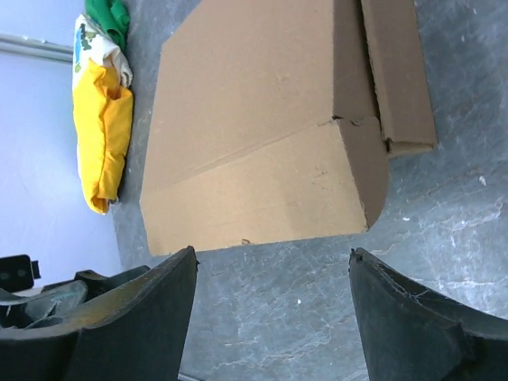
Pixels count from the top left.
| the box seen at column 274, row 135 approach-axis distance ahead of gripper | 8.7 cm. |
